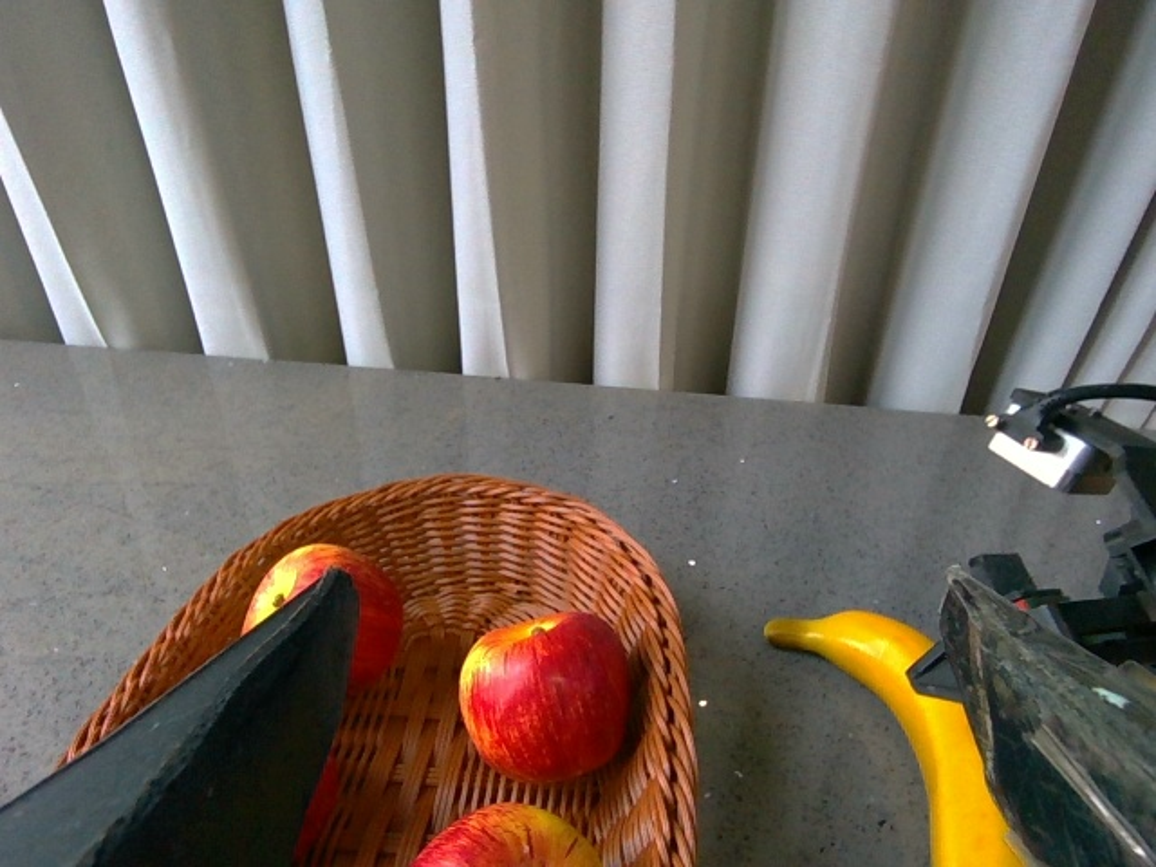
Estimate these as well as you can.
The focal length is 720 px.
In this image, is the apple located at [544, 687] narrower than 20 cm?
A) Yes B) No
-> A
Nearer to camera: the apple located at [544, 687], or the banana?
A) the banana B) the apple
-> B
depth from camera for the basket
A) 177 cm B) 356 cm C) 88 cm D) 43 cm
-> D
